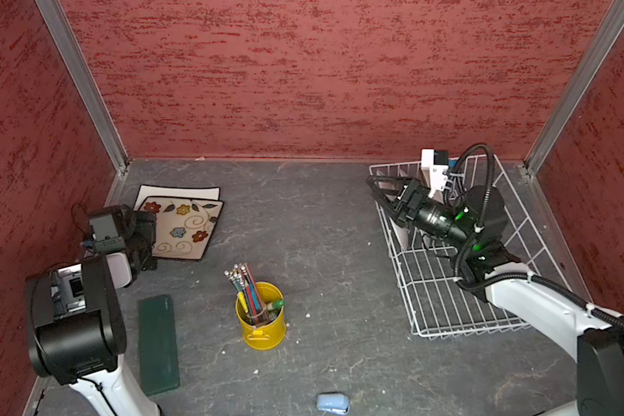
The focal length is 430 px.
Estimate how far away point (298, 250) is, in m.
1.057
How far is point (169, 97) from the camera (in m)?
1.114
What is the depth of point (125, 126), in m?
1.198
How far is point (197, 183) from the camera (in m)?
1.200
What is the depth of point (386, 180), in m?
0.730
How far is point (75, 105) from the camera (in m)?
1.055
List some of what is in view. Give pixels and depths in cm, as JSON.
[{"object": "coloured pencils bundle", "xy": [249, 296], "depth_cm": 81.9}, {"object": "yellow pencil cup", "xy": [263, 324], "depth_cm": 81.1}, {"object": "green rectangular block", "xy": [156, 328], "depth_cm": 90.5}]
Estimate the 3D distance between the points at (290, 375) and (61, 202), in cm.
65.1
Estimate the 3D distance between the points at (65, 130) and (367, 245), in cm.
76.8
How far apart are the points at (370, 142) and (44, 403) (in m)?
0.975
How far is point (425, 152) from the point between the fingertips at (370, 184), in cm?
11.2
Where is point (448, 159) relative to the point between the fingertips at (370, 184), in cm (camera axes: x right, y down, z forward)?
13.3, -4.2, -2.6
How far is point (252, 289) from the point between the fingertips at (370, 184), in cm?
30.1
